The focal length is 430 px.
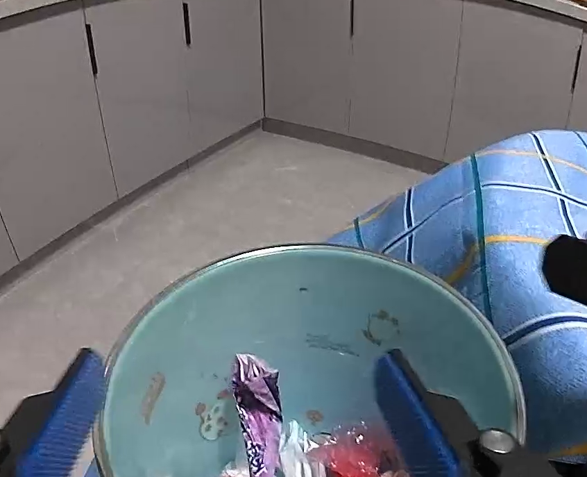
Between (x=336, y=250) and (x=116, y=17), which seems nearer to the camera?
(x=336, y=250)

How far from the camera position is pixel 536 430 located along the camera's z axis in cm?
17.8

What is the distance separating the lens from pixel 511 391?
7.52 inches

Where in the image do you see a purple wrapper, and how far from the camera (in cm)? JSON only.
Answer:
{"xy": [263, 455], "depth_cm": 29.8}

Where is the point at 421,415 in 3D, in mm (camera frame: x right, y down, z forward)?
(29, 38, 85)

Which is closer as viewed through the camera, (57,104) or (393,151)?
(57,104)

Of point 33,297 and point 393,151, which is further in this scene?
point 393,151

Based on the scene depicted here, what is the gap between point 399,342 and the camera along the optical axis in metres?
0.293

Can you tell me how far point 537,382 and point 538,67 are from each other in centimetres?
137.2

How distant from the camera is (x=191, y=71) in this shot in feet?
4.561

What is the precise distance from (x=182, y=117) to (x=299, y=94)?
1.799 feet

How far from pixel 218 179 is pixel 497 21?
116.0 centimetres

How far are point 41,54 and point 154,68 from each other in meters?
0.418

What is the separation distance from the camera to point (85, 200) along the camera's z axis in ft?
3.888

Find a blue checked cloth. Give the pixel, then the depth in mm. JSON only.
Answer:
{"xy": [558, 205], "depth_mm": 309}

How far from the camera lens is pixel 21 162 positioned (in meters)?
0.939

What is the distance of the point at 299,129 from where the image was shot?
1.832m

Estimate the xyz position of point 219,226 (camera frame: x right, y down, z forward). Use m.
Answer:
(-0.232, -0.037, 1.337)

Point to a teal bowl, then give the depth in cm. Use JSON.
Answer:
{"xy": [377, 303], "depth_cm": 29.3}

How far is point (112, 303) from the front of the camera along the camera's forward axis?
3.408 feet
